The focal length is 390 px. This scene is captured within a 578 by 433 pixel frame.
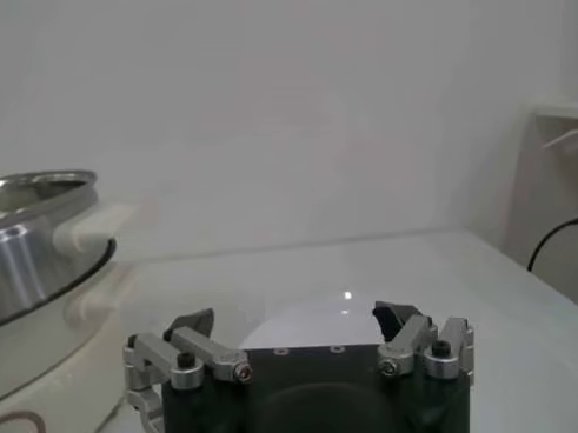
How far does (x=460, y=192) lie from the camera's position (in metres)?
0.75

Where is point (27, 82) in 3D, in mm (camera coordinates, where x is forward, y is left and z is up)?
(627, 434, 222)

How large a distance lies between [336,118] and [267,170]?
150 millimetres

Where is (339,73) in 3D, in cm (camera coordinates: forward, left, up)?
(66.4, -8.5, 24.2)

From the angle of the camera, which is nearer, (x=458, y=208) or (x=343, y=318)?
(x=343, y=318)

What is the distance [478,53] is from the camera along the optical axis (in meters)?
0.68

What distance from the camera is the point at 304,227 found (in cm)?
74.0

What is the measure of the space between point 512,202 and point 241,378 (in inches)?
30.73

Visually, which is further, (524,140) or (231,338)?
(524,140)

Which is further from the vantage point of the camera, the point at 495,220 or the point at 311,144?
the point at 495,220

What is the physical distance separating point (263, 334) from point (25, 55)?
1.930 ft

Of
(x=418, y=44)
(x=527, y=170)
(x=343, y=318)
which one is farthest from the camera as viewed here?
(x=527, y=170)

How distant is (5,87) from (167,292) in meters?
0.44

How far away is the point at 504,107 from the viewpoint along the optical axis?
71.4cm

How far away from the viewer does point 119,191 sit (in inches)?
27.15

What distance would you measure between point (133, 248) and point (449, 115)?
630 millimetres

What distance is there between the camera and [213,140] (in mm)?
678

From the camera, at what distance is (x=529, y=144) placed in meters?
0.74

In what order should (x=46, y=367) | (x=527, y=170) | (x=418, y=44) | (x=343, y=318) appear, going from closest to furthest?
(x=46, y=367) < (x=343, y=318) < (x=418, y=44) < (x=527, y=170)

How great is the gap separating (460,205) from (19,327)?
2.385 ft

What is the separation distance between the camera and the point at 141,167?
2.232 feet

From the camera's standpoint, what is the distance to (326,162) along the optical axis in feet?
2.32

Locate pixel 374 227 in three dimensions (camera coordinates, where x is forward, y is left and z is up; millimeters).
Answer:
(754, -164, -22)
